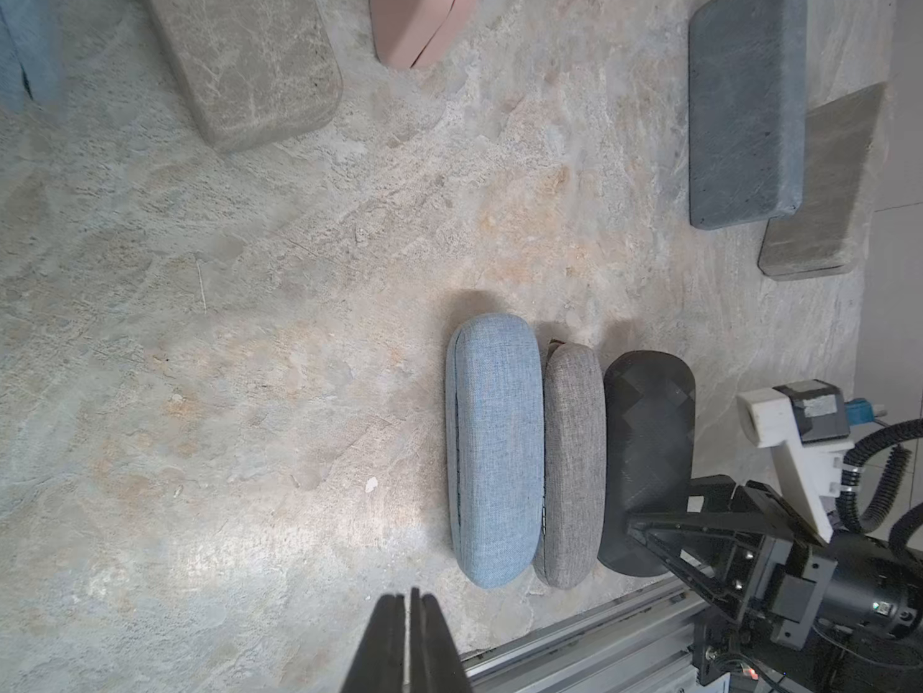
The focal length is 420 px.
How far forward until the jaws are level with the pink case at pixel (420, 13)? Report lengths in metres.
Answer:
0.170
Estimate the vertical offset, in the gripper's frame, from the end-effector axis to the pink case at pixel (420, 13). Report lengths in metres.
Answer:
up 0.138
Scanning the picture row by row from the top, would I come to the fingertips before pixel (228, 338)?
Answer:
no
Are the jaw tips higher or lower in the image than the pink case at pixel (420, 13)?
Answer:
lower
